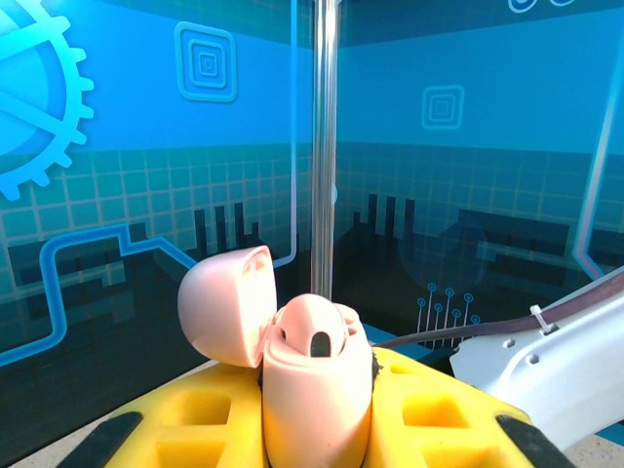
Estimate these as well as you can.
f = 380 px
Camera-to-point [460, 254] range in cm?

Approximately 71.0 cm.

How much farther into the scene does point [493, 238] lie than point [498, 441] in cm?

by 60.6 cm

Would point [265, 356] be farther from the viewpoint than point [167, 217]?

no

